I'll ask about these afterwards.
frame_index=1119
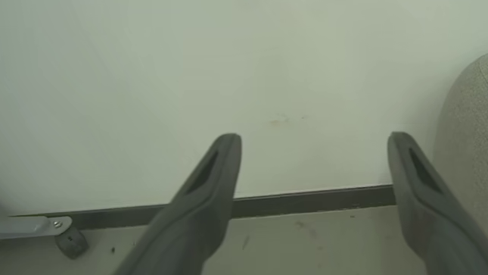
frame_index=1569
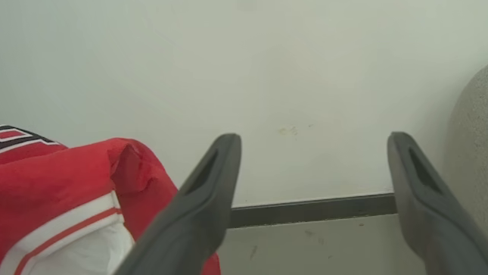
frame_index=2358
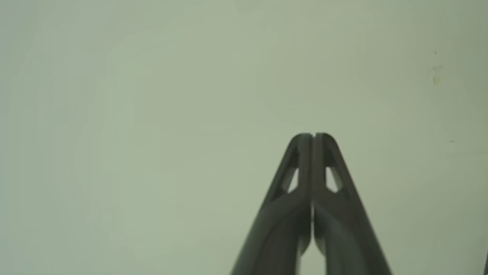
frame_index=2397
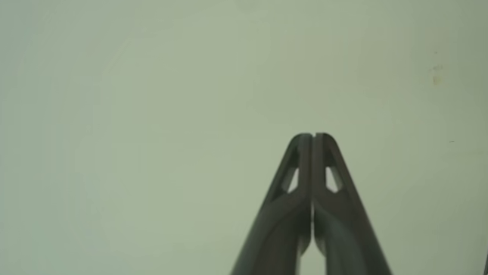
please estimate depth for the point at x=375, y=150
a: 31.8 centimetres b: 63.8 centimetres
b
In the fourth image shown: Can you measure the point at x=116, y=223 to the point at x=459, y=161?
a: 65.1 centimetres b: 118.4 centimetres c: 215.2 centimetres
a
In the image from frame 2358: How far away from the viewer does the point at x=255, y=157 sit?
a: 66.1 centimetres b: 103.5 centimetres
a
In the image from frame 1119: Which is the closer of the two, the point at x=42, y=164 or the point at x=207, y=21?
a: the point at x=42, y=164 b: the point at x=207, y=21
b
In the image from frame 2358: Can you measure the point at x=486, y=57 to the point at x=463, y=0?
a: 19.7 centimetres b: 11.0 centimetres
b
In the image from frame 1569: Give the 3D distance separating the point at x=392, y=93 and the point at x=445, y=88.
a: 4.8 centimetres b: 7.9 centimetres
b
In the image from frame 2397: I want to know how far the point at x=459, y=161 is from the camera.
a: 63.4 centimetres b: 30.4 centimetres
a
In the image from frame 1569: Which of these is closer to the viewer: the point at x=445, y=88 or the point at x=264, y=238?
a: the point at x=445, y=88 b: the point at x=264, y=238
a
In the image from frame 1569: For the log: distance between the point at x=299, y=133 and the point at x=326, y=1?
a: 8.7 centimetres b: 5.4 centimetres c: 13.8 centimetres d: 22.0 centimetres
d
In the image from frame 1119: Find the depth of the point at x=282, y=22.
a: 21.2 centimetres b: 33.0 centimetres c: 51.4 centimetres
c
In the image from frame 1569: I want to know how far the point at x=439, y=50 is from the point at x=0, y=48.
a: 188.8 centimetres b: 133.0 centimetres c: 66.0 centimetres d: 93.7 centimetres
c
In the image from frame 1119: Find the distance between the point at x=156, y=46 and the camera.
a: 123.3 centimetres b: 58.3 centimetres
b
